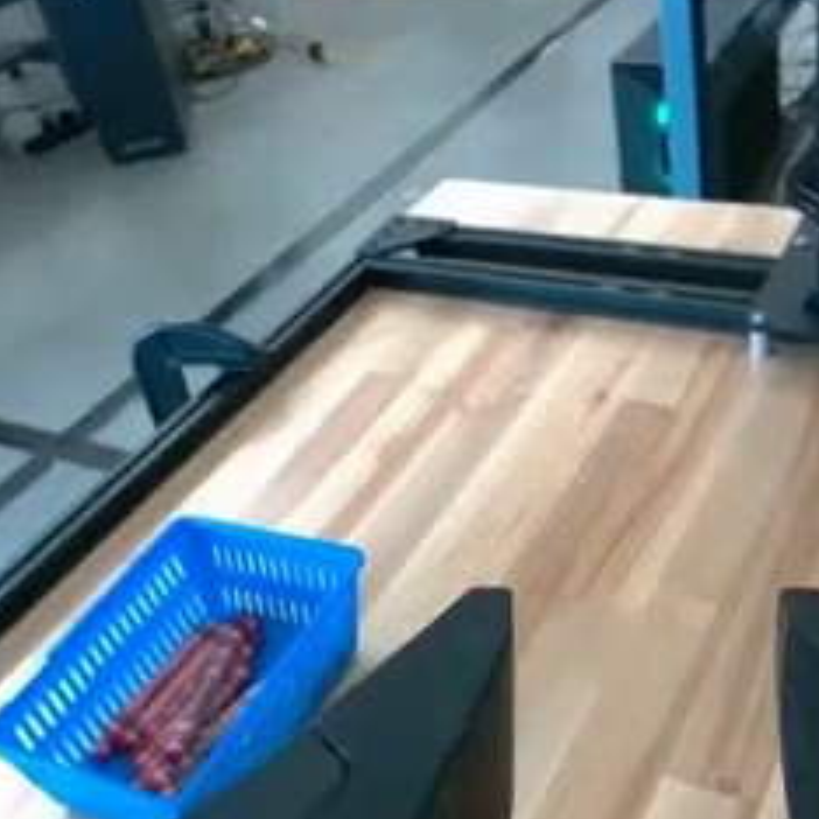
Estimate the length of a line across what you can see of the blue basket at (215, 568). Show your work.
True size ≈ 15.7 cm
Edges: (66, 805), (315, 540)
Size in the image = √((315 - 66)² + (805 - 540)²) = 364 px
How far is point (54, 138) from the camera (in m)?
3.831
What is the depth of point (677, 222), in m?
0.892
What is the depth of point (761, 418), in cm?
67.9
